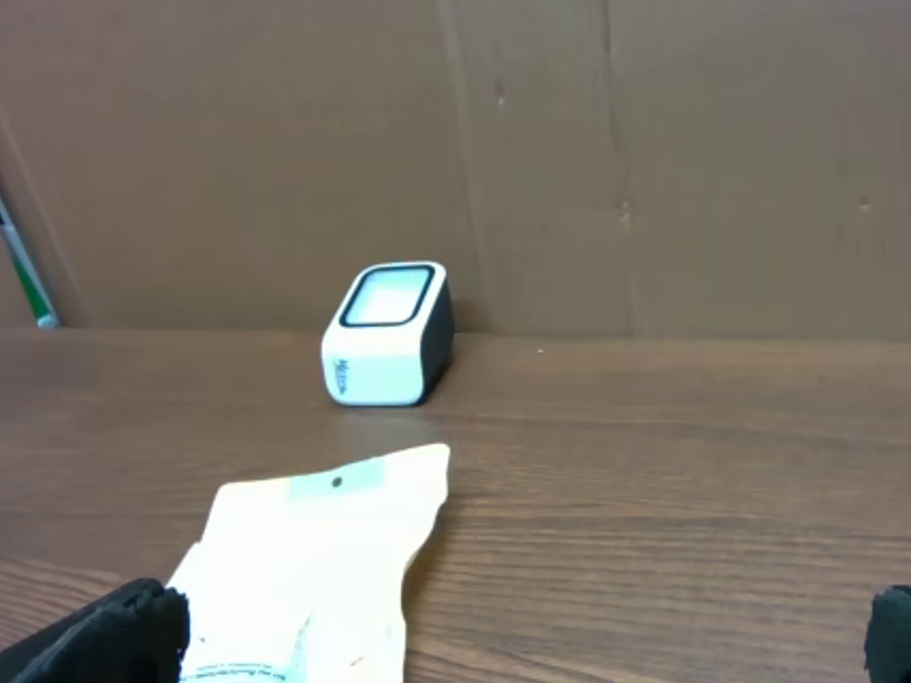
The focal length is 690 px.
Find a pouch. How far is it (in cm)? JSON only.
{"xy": [301, 602], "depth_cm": 33.9}
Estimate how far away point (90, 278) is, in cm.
93.6
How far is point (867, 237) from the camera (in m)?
0.549
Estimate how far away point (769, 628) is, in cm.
32.1
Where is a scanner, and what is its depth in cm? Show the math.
Pixel: (387, 334)
Endpoints: (325, 334), (453, 334)
Apparent size = 453 - 325 = 128 px
True size ≈ 11.0 cm
Distance = focal length × true size / apparent size = 690 × 11.0 / 128 = 59.3 cm
